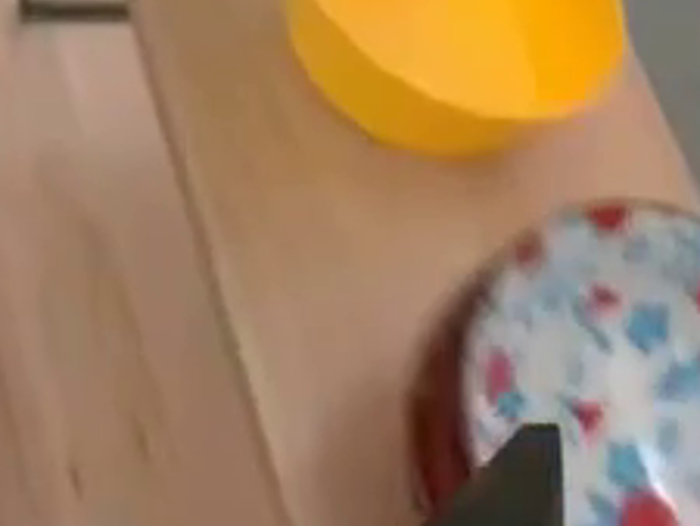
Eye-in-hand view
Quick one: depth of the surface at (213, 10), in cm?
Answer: 34.5 cm
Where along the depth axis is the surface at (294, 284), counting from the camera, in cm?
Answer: 31.1 cm
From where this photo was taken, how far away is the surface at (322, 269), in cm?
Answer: 31.6 cm
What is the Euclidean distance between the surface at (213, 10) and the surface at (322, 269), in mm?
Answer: 95 mm
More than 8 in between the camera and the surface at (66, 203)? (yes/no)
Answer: yes
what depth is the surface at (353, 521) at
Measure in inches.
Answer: 11.2 in
